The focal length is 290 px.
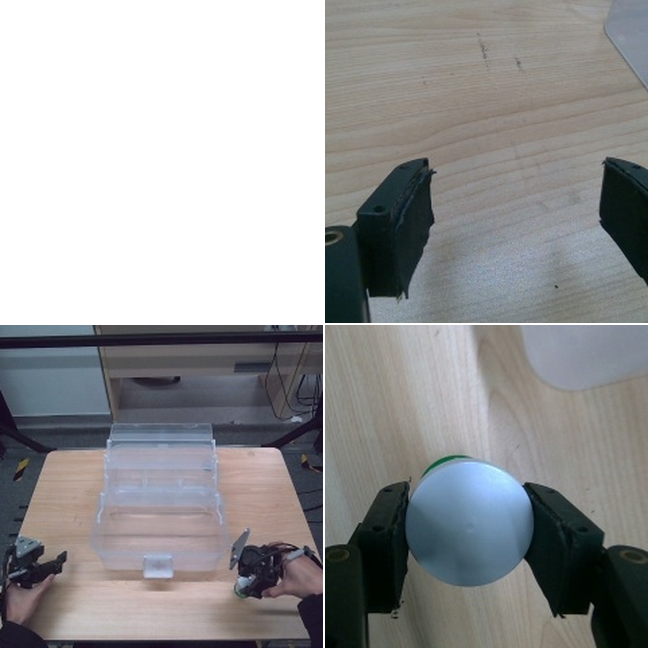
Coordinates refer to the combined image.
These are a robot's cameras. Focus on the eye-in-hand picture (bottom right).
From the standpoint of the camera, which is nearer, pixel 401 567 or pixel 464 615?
pixel 401 567

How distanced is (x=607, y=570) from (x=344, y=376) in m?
0.157

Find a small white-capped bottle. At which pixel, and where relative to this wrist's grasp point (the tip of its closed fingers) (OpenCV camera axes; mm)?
(467, 522), offset (3, 4, -25)

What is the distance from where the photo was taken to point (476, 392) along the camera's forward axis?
16.7 centimetres

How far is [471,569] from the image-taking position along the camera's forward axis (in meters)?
0.090

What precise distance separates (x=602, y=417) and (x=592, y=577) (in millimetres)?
129

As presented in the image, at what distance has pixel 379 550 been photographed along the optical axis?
0.069 m

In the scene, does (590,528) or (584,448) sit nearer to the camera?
(590,528)

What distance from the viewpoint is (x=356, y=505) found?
0.163 meters

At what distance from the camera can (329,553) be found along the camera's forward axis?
0.065 meters

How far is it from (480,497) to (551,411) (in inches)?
4.21

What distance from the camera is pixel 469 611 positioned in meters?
0.184

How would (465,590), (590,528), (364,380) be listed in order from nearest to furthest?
(590,528), (364,380), (465,590)

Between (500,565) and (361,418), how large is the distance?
11.8cm

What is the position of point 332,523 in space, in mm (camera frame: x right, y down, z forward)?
(-91, 22, 162)

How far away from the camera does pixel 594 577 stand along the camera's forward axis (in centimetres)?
7.7

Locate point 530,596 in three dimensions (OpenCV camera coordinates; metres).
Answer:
(0.026, 0.069, 0.190)

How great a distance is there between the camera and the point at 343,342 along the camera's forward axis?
0.495ft
